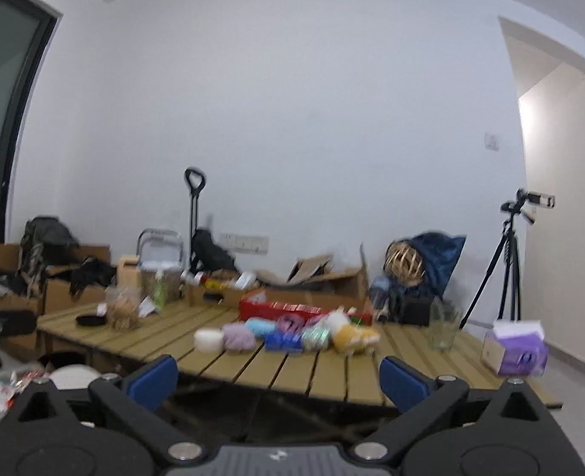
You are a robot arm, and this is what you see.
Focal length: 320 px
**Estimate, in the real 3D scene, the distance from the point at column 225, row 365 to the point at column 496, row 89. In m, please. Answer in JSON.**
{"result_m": 1.94}

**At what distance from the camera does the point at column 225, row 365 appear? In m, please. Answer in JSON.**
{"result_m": 0.51}

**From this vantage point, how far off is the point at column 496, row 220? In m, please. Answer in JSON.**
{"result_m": 1.40}

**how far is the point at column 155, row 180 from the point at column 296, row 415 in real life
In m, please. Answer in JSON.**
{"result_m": 1.56}

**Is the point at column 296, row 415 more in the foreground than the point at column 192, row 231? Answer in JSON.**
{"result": true}

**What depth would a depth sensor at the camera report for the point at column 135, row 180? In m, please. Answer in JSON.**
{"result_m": 1.67}

